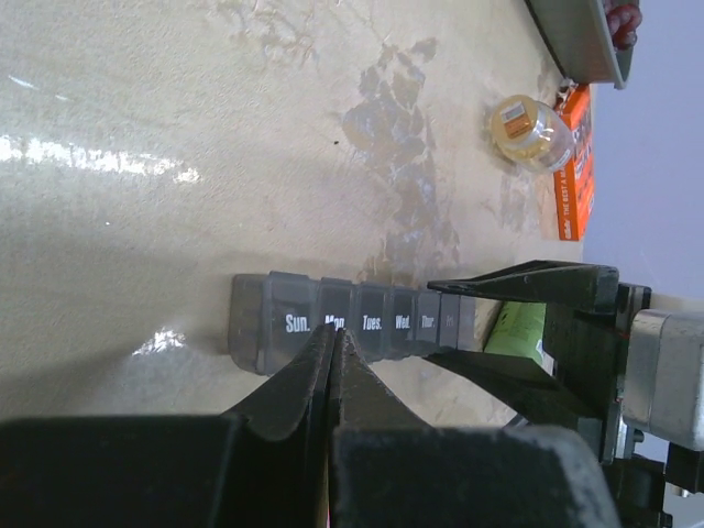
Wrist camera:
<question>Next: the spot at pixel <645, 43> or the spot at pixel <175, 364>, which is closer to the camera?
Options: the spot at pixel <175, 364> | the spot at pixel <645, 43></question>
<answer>the spot at pixel <175, 364></answer>
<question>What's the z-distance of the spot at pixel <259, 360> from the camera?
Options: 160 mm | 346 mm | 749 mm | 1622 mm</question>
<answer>160 mm</answer>
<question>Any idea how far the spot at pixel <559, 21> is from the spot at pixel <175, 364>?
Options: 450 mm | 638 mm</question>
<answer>450 mm</answer>
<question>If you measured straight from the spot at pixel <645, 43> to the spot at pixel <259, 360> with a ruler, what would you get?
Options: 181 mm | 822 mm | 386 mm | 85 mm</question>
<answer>822 mm</answer>
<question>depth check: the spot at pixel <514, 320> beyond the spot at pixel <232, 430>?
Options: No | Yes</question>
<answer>Yes</answer>
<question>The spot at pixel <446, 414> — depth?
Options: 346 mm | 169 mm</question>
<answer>346 mm</answer>
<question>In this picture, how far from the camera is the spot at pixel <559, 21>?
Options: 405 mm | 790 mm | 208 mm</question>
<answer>405 mm</answer>
